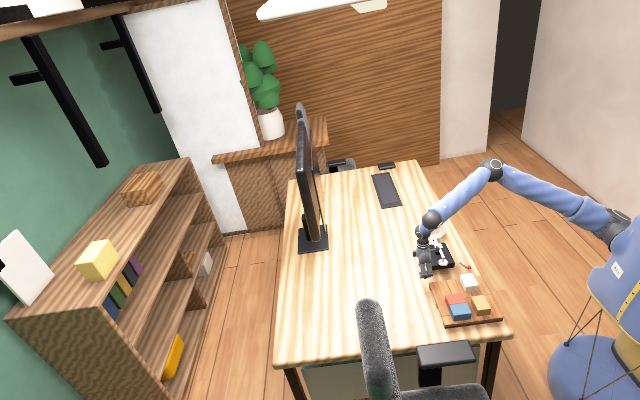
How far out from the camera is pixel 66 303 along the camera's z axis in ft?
5.760

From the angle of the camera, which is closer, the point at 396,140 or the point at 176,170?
the point at 176,170

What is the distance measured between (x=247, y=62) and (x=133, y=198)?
1400 millimetres

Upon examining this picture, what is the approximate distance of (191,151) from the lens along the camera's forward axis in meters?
3.231

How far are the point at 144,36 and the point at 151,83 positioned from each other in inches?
13.93

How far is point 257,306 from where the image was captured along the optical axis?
2914 mm

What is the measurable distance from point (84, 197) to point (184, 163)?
766 millimetres

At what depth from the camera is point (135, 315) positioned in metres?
2.092

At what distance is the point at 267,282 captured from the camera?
10.245ft

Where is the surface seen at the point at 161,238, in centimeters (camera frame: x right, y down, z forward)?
(-121.3, 29.5, 271.4)

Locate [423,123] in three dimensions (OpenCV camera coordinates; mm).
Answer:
(1161, -858, 3977)

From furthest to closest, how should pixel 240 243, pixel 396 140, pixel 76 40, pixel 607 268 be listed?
pixel 396 140 > pixel 240 243 > pixel 76 40 > pixel 607 268

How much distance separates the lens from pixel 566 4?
3.259 m

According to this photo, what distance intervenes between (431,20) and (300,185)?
2617 millimetres

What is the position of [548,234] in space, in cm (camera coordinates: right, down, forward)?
(195.0, 29.4, 302.4)

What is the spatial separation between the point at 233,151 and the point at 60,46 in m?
1.417

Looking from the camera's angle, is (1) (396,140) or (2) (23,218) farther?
(1) (396,140)

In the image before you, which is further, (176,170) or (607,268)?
(176,170)

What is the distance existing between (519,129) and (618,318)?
3.710 metres

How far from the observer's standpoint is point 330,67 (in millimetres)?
3615

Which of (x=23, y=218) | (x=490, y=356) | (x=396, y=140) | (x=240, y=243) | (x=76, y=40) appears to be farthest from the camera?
(x=396, y=140)

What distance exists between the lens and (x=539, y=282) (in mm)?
2640

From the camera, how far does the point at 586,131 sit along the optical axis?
3.265 meters
